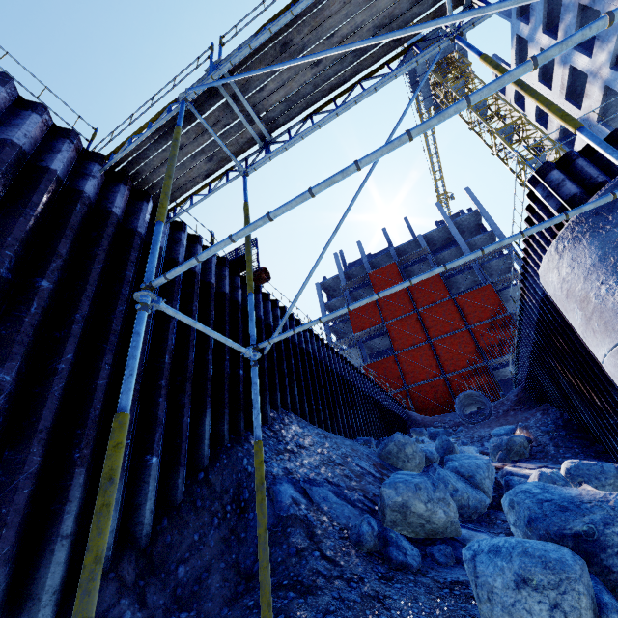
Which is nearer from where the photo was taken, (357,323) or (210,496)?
(210,496)

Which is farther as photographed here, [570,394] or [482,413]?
[482,413]

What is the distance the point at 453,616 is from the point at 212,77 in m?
7.12

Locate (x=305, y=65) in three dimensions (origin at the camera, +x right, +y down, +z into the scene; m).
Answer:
(-0.06, -4.16, 5.27)

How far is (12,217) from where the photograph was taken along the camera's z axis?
13.4 ft

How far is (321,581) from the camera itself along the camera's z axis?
3.28m

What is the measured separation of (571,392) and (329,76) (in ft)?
43.7

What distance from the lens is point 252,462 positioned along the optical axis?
5457 mm

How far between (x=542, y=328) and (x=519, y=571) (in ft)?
37.9

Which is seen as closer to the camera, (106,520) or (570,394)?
(106,520)

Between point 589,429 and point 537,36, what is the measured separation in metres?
32.3

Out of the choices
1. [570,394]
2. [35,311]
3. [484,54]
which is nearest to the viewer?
[35,311]

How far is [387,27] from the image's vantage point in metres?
5.01

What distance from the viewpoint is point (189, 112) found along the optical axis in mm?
5586

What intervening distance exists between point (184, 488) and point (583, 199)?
962 cm

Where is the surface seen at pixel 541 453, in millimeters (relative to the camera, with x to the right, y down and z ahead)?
(8561, 5322, 11391)

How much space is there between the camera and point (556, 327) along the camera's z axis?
34.1 ft

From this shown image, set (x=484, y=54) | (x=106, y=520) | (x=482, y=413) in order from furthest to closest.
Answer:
(x=482, y=413), (x=484, y=54), (x=106, y=520)

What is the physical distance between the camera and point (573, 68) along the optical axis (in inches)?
973

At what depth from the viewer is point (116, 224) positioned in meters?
5.60

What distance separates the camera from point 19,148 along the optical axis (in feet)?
14.8

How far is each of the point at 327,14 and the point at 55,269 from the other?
218 inches

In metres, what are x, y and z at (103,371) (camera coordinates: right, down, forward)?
(-2.86, 0.87, 4.31)
